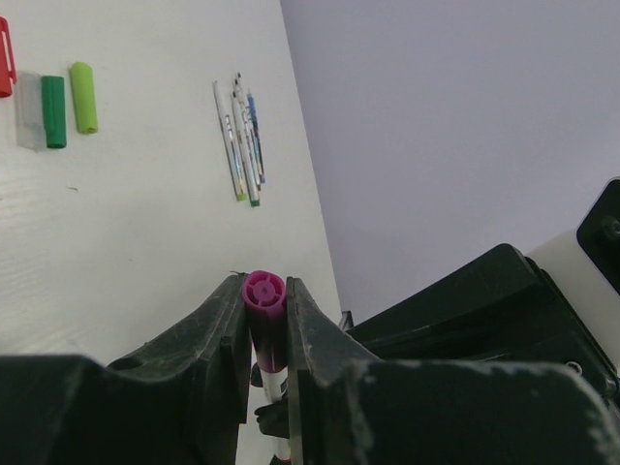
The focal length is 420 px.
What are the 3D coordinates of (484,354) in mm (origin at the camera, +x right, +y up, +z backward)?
(73, -51, -180)

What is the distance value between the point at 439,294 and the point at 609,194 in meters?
0.071

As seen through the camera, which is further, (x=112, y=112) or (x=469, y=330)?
(x=112, y=112)

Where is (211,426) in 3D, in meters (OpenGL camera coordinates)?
(-0.017, -0.033, -0.069)

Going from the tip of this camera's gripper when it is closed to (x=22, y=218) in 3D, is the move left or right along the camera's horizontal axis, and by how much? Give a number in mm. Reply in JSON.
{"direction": "left", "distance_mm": 131}

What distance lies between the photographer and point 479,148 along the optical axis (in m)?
0.767

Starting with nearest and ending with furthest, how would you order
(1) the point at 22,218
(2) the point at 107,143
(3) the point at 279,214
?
(1) the point at 22,218, (2) the point at 107,143, (3) the point at 279,214

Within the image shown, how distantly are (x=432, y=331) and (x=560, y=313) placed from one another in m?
0.048

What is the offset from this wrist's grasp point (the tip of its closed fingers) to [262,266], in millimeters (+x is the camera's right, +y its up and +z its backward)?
(-42, -22, -341)

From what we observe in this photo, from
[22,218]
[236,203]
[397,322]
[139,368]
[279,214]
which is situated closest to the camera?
[139,368]

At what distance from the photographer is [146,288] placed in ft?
0.940

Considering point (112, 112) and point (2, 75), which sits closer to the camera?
point (2, 75)

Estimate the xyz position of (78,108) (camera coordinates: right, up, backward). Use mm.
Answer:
(-141, 75, -245)

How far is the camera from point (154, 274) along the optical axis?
29.7 centimetres

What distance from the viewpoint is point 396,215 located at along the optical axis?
0.814 m

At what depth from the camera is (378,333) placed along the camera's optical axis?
175 mm

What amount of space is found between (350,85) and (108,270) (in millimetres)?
649

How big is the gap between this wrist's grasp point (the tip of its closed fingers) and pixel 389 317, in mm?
59

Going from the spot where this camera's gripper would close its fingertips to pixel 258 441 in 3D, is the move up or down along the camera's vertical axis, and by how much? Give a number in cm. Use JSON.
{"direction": "down", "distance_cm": 18.8}

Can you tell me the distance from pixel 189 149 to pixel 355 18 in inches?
21.52

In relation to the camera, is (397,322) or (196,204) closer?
(397,322)

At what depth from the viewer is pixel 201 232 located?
0.371 metres

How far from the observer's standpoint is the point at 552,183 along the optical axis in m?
0.751

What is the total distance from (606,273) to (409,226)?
649 millimetres

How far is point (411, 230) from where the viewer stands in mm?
814

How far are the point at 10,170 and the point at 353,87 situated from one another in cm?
68.0

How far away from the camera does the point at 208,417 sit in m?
0.066
